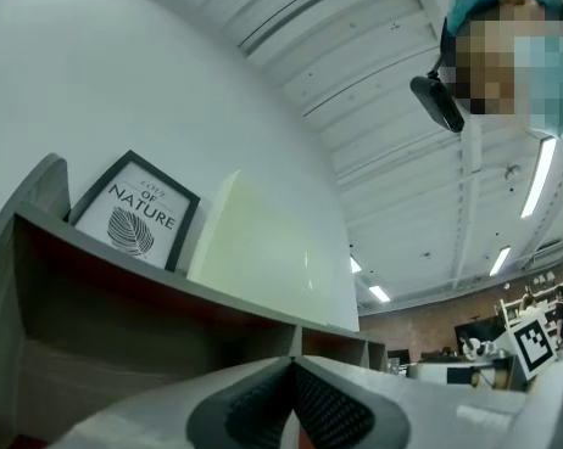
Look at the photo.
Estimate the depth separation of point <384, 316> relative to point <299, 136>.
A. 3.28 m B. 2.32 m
A
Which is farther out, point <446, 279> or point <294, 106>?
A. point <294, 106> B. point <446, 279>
B
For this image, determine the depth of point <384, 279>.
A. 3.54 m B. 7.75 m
A
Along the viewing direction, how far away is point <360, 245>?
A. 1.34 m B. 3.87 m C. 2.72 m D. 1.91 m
C
